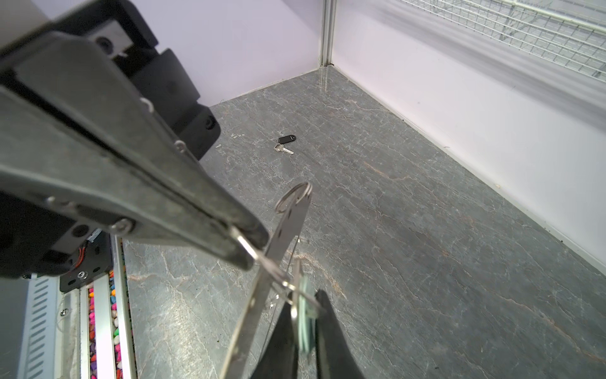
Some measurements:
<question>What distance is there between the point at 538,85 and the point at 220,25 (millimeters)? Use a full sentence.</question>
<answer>The segment joining the point at 538,85 and the point at 220,25 has a length of 718 millimeters.</answer>
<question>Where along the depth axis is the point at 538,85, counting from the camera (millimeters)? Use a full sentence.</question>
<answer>The range from the camera to the point at 538,85 is 378 millimeters.</answer>
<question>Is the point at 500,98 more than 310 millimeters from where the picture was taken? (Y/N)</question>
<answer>Y.</answer>
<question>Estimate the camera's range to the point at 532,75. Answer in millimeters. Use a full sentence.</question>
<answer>From where the picture was taken, the point at 532,75 is about 380 millimeters away.</answer>
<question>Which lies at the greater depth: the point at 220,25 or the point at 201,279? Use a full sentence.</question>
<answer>Of the point at 220,25 and the point at 201,279, the more distant from the viewpoint is the point at 220,25.</answer>
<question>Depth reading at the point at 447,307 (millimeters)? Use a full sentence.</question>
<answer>The depth of the point at 447,307 is 339 millimeters.</answer>
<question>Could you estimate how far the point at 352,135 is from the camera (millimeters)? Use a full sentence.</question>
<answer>The point at 352,135 appears at a camera distance of 566 millimeters.</answer>
